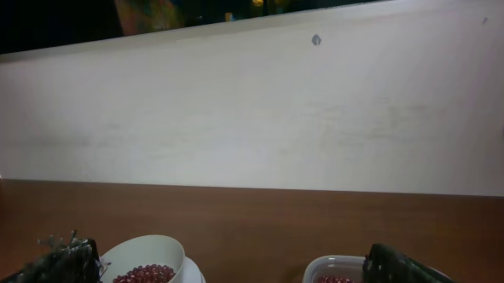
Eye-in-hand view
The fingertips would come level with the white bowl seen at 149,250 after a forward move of 9 inches.
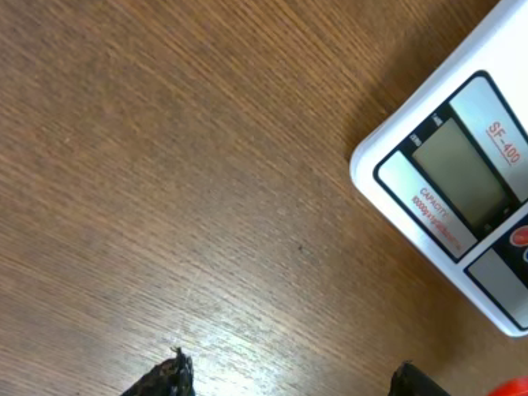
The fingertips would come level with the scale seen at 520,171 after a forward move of 4 inches.
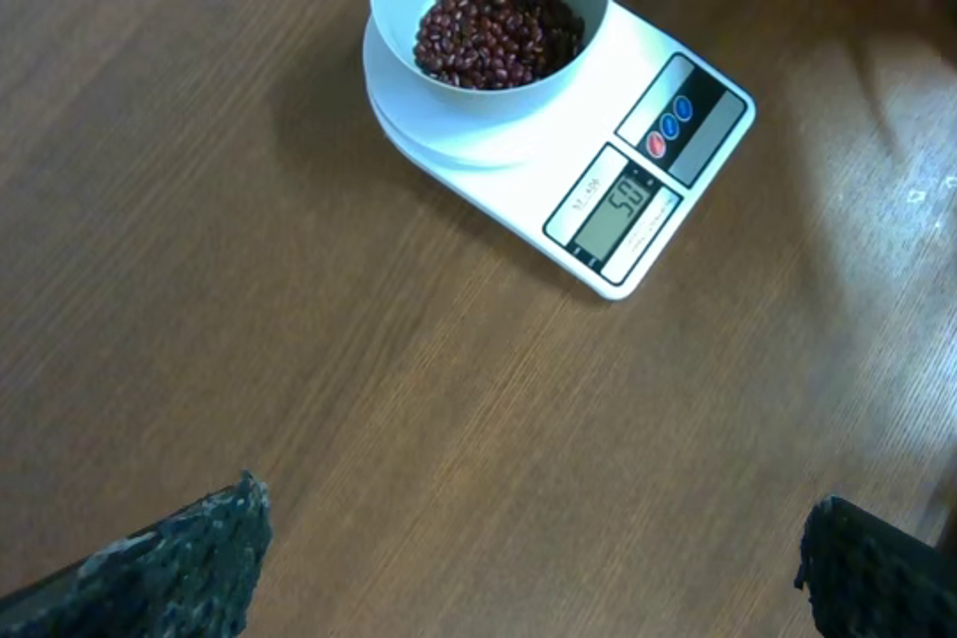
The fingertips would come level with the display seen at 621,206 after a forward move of 10 inches.
